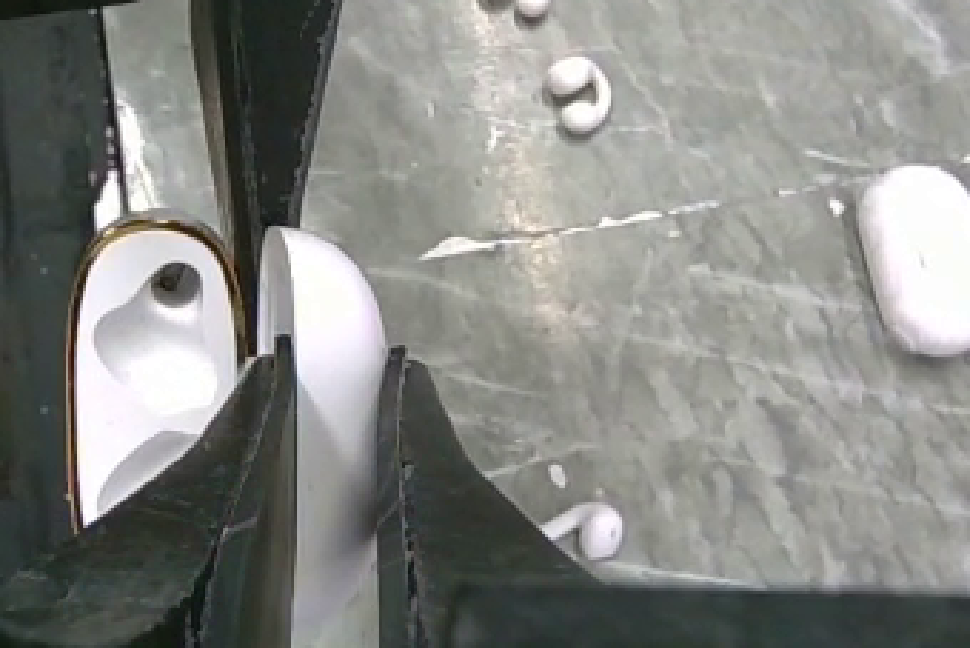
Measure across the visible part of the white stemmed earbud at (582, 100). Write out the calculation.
Physical size ≈ 2.8 cm
Endpoints: (565, 58), (595, 129)
Size in pixels = √((595 - 565)² + (129 - 58)²) = 77 px
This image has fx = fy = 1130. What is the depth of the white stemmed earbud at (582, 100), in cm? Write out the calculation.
Distance from the camera = focal length · physical size / size in pixels = 1130 · 2.8 / 77 = 41.1 cm
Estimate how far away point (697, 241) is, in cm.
40.7
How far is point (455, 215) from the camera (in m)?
0.41
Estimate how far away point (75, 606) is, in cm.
7.1
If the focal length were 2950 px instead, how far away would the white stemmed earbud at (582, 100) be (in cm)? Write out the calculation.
Distance from the camera = focal length · physical size / size in pixels = 2950 · 2.8 / 77 = 107.3 cm
